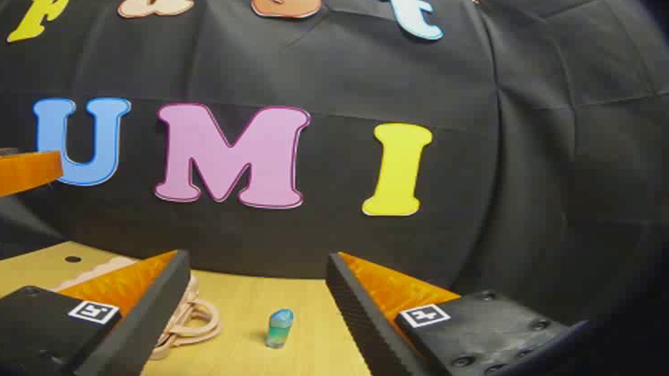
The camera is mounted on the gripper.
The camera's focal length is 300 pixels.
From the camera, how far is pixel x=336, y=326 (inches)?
24 inches

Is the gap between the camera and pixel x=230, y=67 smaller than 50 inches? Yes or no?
Yes

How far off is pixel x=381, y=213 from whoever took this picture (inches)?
30 inches

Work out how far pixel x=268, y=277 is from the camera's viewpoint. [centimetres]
75 centimetres

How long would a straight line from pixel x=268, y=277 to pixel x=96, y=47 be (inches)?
35 inches

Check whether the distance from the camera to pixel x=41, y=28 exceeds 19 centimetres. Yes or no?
Yes

